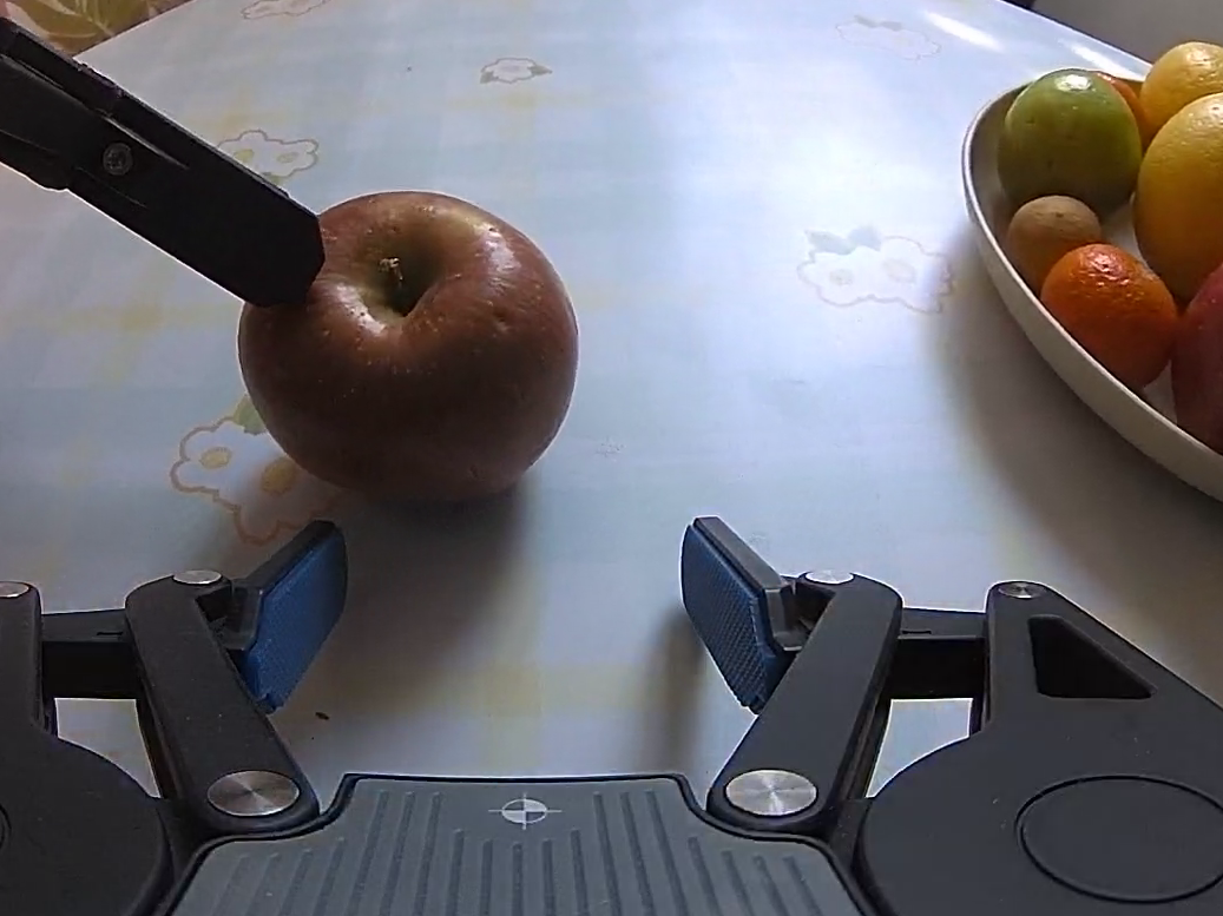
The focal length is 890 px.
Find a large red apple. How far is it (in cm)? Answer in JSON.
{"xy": [420, 375], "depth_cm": 14.9}
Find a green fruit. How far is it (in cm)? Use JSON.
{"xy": [1069, 134], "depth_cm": 20.8}
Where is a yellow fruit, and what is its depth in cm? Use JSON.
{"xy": [1218, 183], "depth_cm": 17.3}
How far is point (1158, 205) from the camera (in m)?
0.190
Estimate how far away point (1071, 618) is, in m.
0.076
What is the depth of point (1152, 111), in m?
0.230
